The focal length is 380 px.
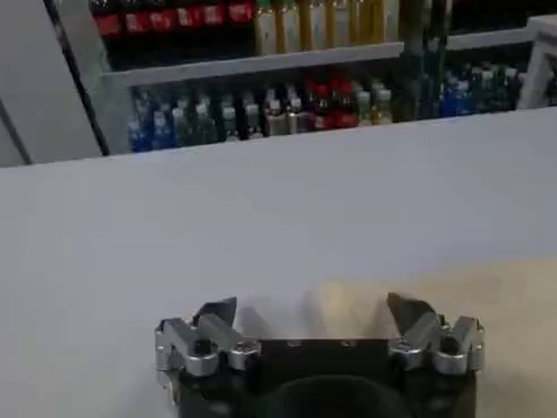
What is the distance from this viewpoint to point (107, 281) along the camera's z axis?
26.8cm

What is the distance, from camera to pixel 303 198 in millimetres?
333

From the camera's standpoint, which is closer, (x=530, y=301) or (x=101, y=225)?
(x=530, y=301)

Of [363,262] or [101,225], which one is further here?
[101,225]

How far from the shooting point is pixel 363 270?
0.829ft

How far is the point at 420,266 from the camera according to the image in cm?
25.1

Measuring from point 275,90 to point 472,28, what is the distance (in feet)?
2.061

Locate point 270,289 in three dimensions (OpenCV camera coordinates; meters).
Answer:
(-0.005, 0.053, 0.247)

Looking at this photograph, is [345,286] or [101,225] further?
[101,225]

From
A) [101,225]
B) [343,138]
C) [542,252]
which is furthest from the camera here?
[343,138]

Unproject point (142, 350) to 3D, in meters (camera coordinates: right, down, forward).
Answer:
(-0.078, 0.082, 0.217)

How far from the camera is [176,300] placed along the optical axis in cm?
24.7

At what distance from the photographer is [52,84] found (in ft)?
5.346

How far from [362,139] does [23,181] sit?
0.371 meters

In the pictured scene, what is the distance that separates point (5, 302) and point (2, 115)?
1802 millimetres

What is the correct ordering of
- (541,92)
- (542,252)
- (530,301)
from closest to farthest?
1. (530,301)
2. (542,252)
3. (541,92)

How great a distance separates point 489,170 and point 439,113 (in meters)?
0.980

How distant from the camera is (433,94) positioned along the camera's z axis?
110.6 centimetres

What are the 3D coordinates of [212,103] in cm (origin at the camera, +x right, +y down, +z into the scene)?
(-21.2, -34.0, 122.8)

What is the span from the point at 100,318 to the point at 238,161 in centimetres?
20.9

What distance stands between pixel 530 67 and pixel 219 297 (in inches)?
45.08

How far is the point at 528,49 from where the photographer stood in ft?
4.113

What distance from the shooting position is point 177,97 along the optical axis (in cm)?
129.7
